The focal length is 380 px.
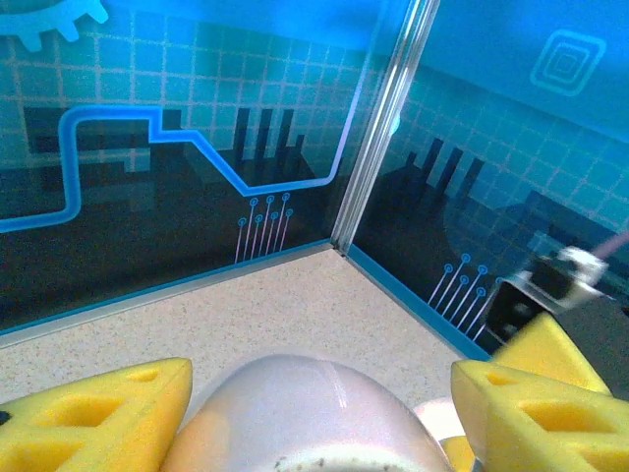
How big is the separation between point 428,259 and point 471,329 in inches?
6.16

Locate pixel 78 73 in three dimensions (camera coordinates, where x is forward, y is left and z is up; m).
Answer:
(0.413, 0.258, 0.177)

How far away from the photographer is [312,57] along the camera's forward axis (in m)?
0.60

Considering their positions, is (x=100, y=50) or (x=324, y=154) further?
(x=324, y=154)

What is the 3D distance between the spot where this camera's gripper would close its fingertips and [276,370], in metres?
0.01

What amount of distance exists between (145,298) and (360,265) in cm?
45.1

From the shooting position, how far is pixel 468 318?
727 mm

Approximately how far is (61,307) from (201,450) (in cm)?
60.3

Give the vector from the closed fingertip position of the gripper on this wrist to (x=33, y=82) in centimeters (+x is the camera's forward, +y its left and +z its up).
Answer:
(29.9, 29.2, 19.3)

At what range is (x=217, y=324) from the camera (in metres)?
0.60

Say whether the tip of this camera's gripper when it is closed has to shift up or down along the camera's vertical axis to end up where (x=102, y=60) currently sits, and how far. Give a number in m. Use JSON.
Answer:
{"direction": "up", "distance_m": 0.229}

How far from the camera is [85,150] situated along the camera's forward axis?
46.0 cm

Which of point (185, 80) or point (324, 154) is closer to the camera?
point (185, 80)

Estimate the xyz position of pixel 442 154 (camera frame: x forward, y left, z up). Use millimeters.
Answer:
(701, -236, 148)

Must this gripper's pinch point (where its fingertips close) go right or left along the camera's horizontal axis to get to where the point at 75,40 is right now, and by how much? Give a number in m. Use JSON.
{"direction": "left", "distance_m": 0.251}

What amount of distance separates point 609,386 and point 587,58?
559 millimetres

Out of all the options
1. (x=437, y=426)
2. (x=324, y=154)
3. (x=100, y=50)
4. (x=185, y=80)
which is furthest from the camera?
(x=324, y=154)

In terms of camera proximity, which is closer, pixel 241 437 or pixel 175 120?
pixel 241 437

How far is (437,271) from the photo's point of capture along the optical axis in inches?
29.92

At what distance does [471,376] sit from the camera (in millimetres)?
80

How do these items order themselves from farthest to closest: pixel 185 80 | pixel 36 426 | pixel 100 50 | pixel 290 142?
pixel 290 142 > pixel 185 80 > pixel 100 50 > pixel 36 426

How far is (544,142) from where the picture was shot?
1.883 feet

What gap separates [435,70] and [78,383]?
0.73m

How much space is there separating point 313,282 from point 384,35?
465mm

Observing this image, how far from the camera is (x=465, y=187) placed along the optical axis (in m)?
0.68

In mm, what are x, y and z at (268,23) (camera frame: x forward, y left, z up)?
(520, 63, 291)

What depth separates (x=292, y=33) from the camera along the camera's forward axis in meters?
0.55
